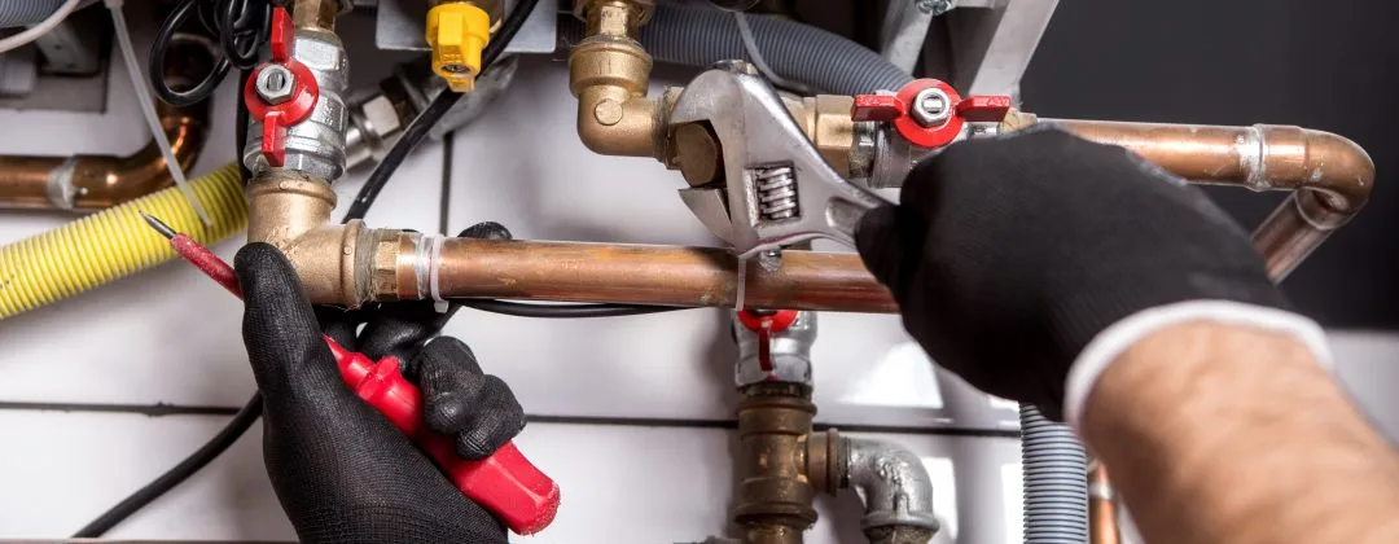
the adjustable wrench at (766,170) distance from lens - 549 mm
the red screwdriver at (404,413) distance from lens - 584 mm
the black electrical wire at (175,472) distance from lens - 671 mm
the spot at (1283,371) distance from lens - 383 mm
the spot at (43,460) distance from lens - 682 mm
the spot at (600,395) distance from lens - 706 mm
